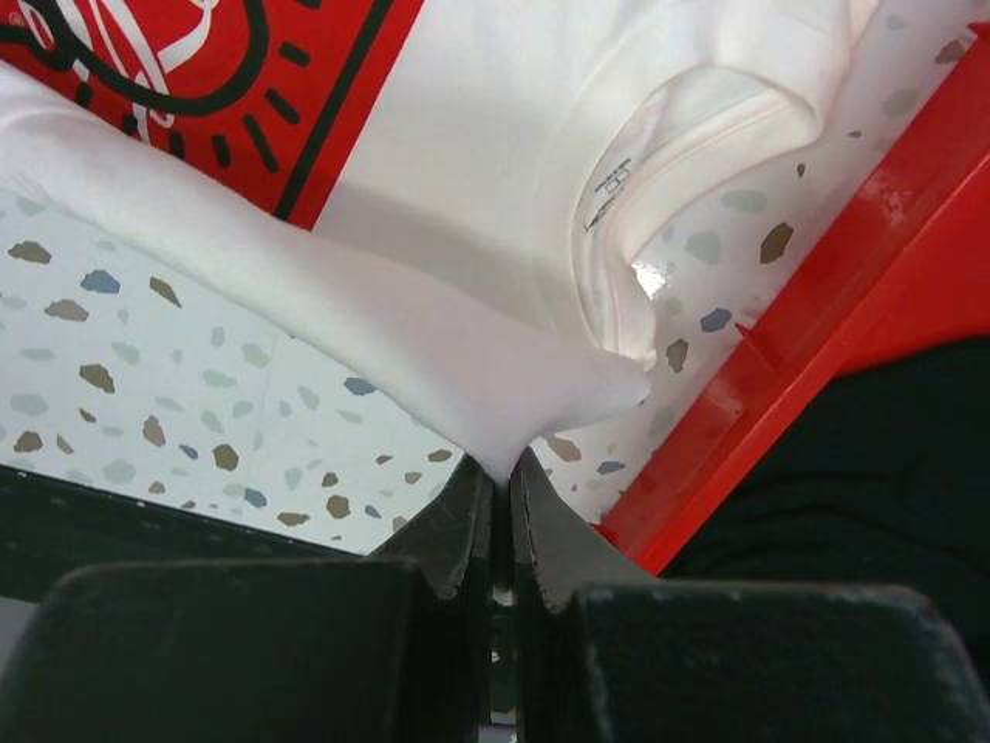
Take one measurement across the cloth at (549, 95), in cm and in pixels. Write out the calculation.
Actual span ≈ 15.0 cm
Opposite edges: (410, 34), (731, 175)
Span in the image = √((731 − 410)² + (175 − 34)²) = 351 px
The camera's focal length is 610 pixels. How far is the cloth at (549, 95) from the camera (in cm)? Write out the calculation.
Depth = focal length × actual span / span in the image = 610 × 15.0 / 351 = 26.1 cm
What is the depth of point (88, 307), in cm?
30.1
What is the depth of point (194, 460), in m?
0.35
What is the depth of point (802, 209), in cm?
28.0
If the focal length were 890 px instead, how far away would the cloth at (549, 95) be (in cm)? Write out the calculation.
Depth = focal length × actual span / span in the image = 890 × 15.0 / 351 = 38.0 cm
